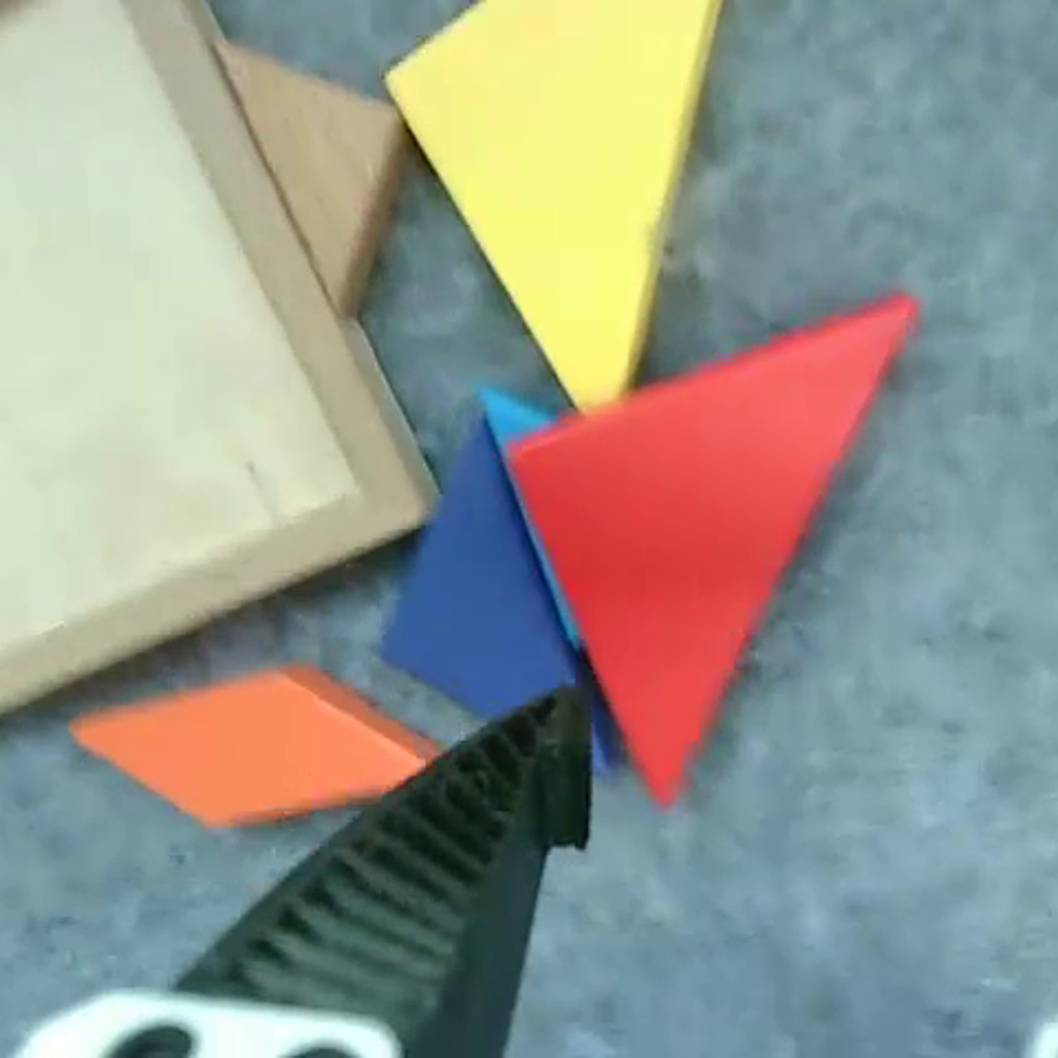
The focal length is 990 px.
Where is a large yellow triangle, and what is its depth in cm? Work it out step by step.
Location: (547, 109)
Endpoints: (427, 153), (668, 208)
Span in the image = √((668 − 427)² + (208 − 153)²) = 247 px
Physical span ≈ 3.9 cm
Depth = focal length × physical span ÷ span in the image = 990 × 3.9 ÷ 247 = 15.6 cm
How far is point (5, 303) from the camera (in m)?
0.179
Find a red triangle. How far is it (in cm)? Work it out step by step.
Location: (668, 497)
Endpoints: (547, 430), (789, 551)
Span in the image = √((789 − 547)² + (551 − 430)²) = 271 px
Physical span ≈ 4.2 cm
Depth = focal length × physical span ÷ span in the image = 990 × 4.2 ÷ 271 = 15.3 cm
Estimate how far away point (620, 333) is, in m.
0.158
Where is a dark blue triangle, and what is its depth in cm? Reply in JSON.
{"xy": [474, 629], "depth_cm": 17.1}
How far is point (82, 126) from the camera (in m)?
0.170
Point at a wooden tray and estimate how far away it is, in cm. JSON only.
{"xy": [166, 435], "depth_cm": 18.0}
